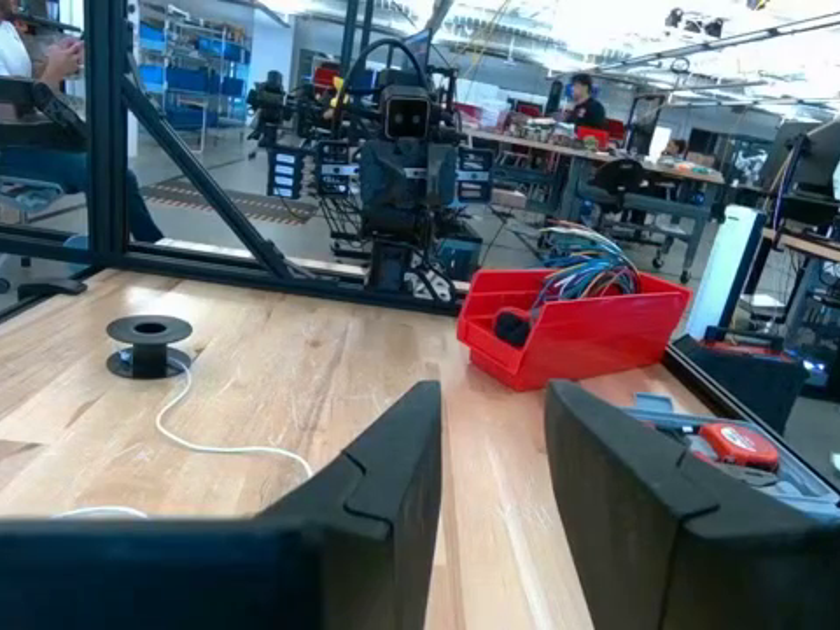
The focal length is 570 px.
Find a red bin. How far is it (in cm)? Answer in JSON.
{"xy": [599, 335], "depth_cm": 60.4}
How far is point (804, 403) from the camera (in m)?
2.75
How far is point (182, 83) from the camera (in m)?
4.05
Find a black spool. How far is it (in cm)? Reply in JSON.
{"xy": [147, 331], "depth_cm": 47.8}
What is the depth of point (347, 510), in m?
0.06
